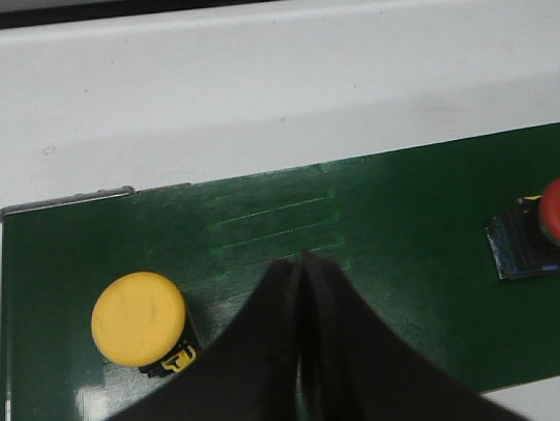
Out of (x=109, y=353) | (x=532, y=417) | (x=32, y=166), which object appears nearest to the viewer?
(x=109, y=353)

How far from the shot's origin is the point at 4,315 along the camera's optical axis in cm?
28.8

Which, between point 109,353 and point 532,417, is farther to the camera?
point 532,417

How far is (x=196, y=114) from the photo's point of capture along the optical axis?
0.399 m

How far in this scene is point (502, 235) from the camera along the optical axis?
0.959ft

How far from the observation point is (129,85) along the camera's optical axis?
0.407m

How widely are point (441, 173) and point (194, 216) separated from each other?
15.5 centimetres

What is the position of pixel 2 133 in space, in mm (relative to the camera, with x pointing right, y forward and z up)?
(-210, 393, 59)

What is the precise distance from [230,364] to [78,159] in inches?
13.75

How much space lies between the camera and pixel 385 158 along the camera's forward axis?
317 millimetres

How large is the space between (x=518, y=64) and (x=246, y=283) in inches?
11.79

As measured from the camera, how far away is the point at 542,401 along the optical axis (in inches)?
13.46

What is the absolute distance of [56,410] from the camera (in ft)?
0.901

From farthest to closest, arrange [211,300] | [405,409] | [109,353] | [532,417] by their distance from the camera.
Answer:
1. [532,417]
2. [211,300]
3. [109,353]
4. [405,409]

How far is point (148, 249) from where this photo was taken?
299 millimetres

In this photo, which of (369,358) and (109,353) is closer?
(369,358)

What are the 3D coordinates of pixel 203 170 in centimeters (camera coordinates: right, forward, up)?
(-5.8, 38.4, 3.0)

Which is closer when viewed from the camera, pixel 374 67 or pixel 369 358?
pixel 369 358

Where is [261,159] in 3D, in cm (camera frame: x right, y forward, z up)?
(-1.4, 38.8, 3.9)

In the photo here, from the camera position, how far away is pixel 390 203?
1.013ft

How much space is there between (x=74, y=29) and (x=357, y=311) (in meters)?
0.414

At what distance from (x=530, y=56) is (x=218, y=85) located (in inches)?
10.39

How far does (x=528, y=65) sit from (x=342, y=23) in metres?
0.161
